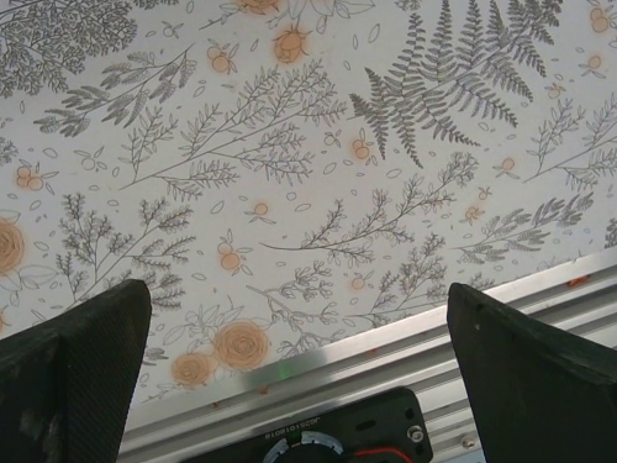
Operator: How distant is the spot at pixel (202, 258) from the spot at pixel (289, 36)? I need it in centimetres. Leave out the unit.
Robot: 15.9
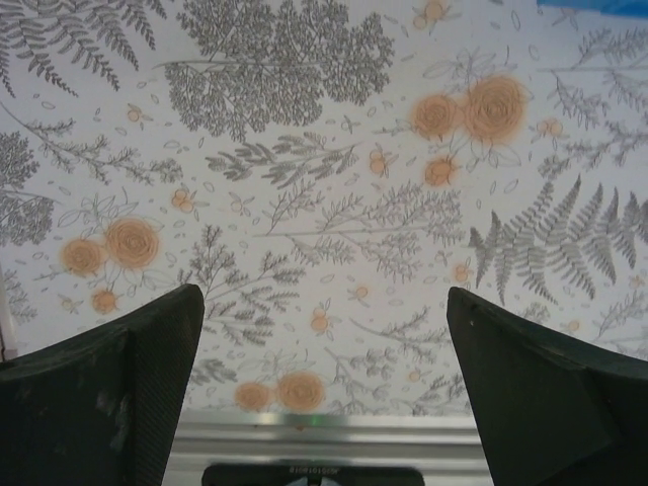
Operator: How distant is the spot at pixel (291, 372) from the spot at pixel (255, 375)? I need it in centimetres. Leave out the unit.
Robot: 3.0
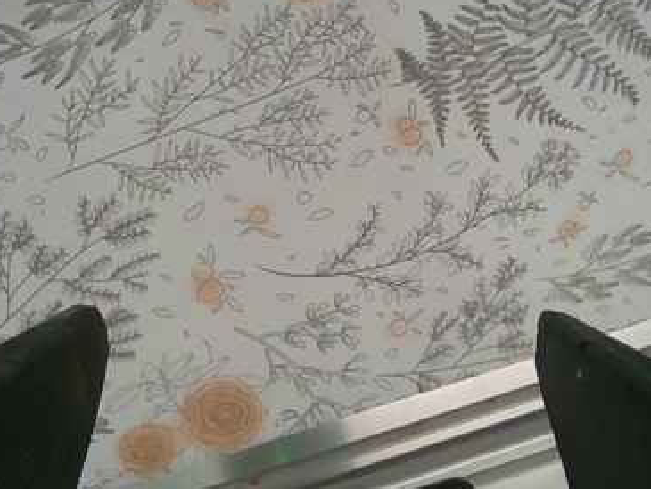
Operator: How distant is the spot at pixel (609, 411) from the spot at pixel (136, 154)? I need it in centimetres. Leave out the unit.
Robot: 24.2
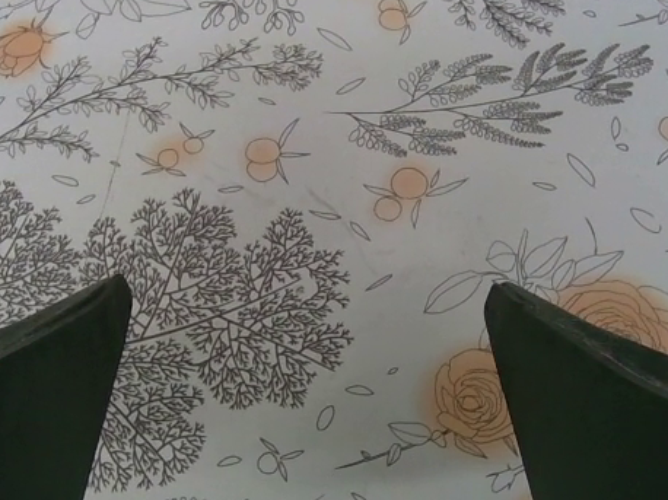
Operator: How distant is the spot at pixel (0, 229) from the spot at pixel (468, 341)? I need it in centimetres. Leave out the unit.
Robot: 14.7
